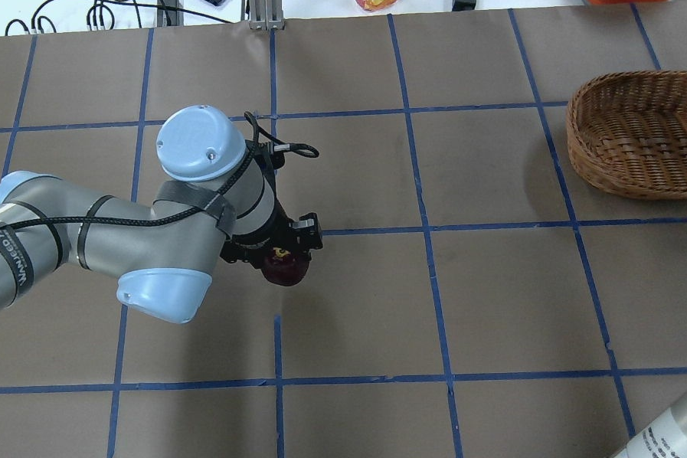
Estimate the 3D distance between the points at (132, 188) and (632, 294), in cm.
81.6
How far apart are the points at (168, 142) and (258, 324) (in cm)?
41.2
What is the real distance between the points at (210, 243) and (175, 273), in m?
0.04
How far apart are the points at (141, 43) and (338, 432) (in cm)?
82.6
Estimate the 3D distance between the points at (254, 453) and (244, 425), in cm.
4.0
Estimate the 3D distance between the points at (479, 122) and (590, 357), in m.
0.43
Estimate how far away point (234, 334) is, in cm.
82.0
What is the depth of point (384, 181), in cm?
91.2
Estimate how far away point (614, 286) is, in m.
0.82
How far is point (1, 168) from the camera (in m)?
0.97
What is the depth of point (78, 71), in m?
1.05
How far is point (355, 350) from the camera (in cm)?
79.9
